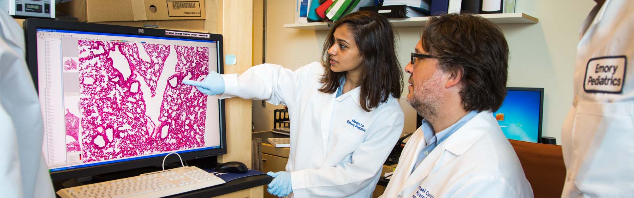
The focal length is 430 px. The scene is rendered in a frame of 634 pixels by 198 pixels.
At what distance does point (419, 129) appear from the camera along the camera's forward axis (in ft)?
4.70

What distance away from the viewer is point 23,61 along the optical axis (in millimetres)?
506

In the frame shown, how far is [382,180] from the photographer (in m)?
1.67

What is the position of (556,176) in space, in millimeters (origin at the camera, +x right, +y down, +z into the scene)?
(650, 209, 1161)

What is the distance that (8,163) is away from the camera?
43 centimetres

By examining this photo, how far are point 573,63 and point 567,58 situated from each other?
1.6 inches

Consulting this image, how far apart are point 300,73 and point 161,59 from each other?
55 centimetres

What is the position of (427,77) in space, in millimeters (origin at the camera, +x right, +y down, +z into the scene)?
(311, -61, 1206)

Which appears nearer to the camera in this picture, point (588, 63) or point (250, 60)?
point (588, 63)

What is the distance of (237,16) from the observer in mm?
1467

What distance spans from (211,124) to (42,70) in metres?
0.51

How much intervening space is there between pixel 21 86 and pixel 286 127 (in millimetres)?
2455

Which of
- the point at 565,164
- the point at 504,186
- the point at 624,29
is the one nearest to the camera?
the point at 624,29

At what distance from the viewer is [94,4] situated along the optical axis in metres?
1.51

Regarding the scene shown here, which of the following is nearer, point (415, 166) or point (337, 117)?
point (415, 166)

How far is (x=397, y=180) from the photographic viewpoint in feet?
4.27

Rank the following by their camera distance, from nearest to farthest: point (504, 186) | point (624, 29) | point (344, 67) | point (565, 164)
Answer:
point (624, 29) → point (565, 164) → point (504, 186) → point (344, 67)

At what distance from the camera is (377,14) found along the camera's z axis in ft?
5.29

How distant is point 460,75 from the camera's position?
1163 mm

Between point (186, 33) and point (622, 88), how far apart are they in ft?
3.76

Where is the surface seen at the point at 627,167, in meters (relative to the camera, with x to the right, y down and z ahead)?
(0.32, 0.07, 0.44)

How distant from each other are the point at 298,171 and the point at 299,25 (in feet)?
4.85
